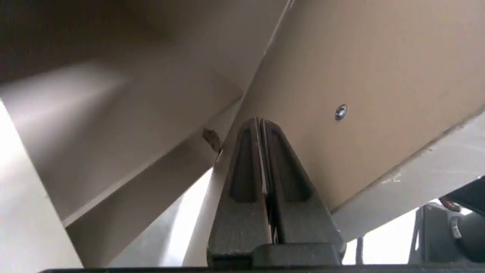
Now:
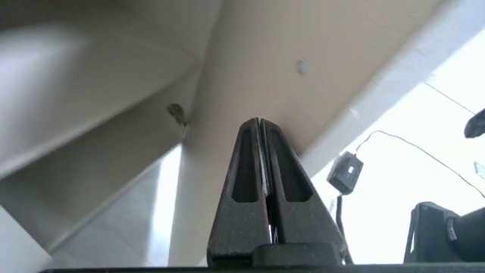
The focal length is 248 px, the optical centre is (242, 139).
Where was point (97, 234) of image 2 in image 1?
[127, 259]
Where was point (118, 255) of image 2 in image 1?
out of view
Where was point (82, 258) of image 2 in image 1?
out of view
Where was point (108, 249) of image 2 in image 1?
out of view
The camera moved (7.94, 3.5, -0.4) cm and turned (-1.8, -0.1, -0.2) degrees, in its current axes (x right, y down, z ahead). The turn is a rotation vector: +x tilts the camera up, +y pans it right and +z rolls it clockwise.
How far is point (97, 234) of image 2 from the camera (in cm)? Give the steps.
In image 1: (127, 259)
Lens distortion: small
Corrected for the turn = (127, 259) rotated by (1.8, 0.1, 0.2) degrees = (129, 249)
Disparity in x = 129 − 97 = 32 px
Pixels from centre = 129 − 242 = -113 px
Depth = (focal length × move right − pixels from centre × move ahead) / disparity = (248 × 7.94 − (-113) × (-0.4)) / 32 = (1969.12 − 45.2) / 32 = 1923.92 / 32 = 60.1 cm
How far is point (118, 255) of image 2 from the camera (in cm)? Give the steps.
In image 1: out of view, so can't triangulate
Estimated depth ≈ 58.8 cm
